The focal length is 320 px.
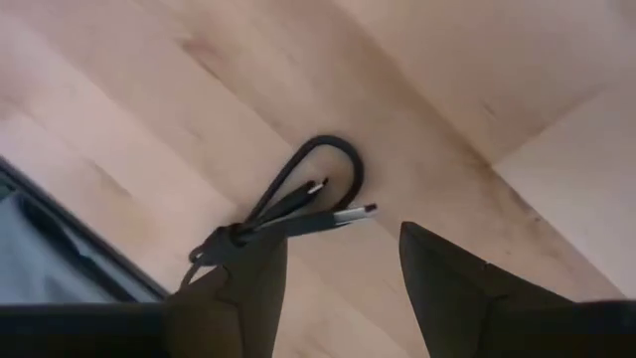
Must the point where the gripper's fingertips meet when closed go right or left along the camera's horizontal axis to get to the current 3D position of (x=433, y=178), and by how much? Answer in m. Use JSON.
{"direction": "right", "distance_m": 0.030}

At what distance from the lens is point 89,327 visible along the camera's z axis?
35 mm

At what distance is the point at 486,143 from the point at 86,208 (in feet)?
0.728

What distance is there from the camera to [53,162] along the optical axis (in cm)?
18.7

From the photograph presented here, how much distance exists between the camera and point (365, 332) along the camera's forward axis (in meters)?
0.163

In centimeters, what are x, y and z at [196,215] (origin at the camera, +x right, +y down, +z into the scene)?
(-6.1, 1.8, 16.5)

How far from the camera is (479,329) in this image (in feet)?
0.211

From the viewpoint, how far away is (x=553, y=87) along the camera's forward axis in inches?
3.43

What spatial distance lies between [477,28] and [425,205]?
5.9 centimetres

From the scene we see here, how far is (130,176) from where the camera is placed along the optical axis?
168mm

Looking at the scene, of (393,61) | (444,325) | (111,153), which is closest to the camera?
(444,325)

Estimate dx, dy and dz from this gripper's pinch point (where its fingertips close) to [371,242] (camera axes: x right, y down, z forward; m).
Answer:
(0.012, 0.007, 0.025)

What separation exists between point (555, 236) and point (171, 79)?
0.152 m

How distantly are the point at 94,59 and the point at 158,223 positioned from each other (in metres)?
0.088

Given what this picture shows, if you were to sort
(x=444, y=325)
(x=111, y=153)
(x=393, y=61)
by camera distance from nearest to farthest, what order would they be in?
(x=444, y=325)
(x=393, y=61)
(x=111, y=153)

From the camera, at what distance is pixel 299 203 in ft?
0.430

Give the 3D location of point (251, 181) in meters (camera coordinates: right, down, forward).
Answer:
(-0.028, 0.000, 0.141)

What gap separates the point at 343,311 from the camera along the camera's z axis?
0.529ft

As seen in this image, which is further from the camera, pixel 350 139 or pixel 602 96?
pixel 350 139

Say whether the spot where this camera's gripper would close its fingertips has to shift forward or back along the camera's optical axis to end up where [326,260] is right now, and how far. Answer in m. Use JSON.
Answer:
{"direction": "forward", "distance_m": 0.039}

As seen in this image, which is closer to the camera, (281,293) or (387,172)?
(281,293)

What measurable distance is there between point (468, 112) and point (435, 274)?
50 mm

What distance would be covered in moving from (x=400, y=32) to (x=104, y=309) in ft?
0.312

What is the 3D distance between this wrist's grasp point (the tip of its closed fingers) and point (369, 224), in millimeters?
23

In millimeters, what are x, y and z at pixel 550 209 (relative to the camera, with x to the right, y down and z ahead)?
(76, 9, 103)

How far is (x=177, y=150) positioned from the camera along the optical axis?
0.148 metres

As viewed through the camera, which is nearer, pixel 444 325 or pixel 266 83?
pixel 444 325
